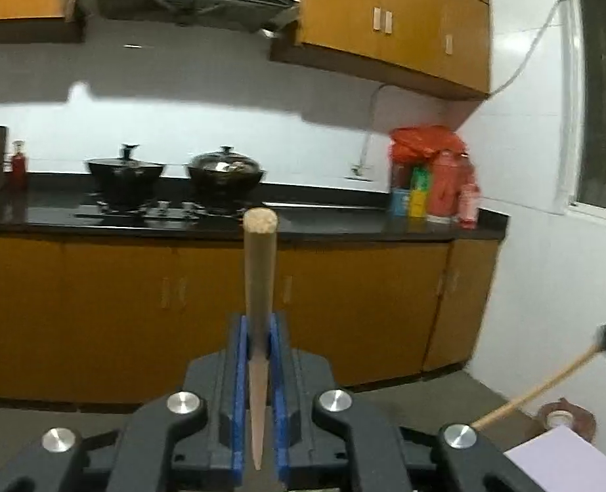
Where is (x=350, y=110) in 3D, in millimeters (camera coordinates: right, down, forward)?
(260, -700, 2011)

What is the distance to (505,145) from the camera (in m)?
1.843

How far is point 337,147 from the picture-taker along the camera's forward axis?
2.031 m

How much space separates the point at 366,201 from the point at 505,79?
1.023 meters

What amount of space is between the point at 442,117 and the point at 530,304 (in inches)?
47.33

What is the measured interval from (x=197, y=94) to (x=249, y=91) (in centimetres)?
24.9

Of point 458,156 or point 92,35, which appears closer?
point 92,35

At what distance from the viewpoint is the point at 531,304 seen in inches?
66.72

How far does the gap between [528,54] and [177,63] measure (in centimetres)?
172.2

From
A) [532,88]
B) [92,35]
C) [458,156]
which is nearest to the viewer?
[92,35]

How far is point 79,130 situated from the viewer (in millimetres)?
1536

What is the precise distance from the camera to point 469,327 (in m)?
1.942

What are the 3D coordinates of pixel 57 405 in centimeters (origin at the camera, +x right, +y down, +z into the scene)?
(-95.2, 65.7, 129.5)

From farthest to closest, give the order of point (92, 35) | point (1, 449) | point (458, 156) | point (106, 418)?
point (458, 156) → point (92, 35) → point (106, 418) → point (1, 449)

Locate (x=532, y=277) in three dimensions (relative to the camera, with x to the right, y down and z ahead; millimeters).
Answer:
(1098, 158, 1694)

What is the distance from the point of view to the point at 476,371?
1.989m

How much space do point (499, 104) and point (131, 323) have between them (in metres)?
2.001

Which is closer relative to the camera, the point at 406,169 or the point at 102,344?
the point at 102,344

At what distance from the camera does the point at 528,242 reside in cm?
172.7

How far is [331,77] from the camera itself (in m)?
1.928

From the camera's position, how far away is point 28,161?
1470mm

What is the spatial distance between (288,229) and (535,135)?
4.218 feet

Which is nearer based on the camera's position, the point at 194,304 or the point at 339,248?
the point at 194,304
